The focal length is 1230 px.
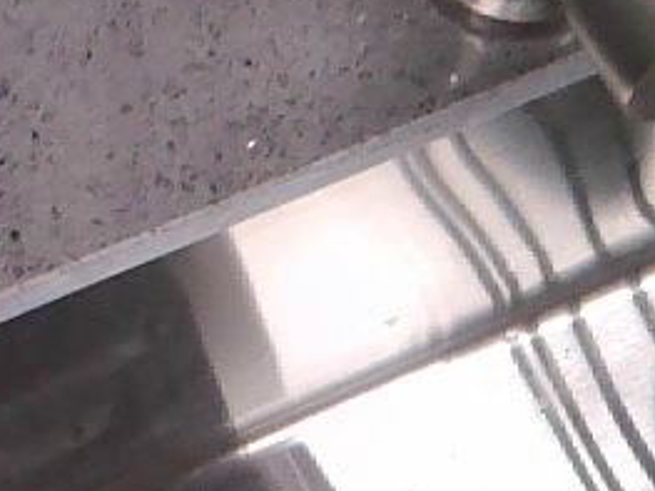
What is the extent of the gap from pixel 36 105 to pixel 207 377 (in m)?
0.12

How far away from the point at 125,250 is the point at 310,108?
2.37 inches

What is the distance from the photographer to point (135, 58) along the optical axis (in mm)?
317

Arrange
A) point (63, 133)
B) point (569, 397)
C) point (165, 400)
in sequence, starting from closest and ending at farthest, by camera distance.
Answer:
point (63, 133), point (165, 400), point (569, 397)

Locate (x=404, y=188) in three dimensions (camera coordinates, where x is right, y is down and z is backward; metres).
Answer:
(0.020, -0.015, -0.334)

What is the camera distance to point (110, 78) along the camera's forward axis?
31.4 centimetres

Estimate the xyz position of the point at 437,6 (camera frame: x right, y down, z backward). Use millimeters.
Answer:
(28, -61, -328)

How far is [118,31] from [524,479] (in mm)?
238

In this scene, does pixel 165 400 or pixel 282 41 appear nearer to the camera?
pixel 282 41

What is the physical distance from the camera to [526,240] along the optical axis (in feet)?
1.38

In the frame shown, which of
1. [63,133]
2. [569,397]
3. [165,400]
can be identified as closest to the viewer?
[63,133]

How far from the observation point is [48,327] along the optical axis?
299 mm

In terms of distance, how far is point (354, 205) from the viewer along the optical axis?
0.33 metres

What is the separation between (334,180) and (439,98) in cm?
3.5

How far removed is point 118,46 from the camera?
31.8cm

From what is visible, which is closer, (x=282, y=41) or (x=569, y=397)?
(x=282, y=41)

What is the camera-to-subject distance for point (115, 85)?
1.028 feet

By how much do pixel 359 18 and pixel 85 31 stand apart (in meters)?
0.07

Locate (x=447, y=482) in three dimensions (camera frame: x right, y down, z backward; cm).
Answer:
(4.4, 8.8, -46.0)

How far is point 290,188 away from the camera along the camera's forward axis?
0.31 m

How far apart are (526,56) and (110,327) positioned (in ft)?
0.41

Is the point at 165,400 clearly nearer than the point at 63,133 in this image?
No

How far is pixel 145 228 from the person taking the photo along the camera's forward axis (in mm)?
298
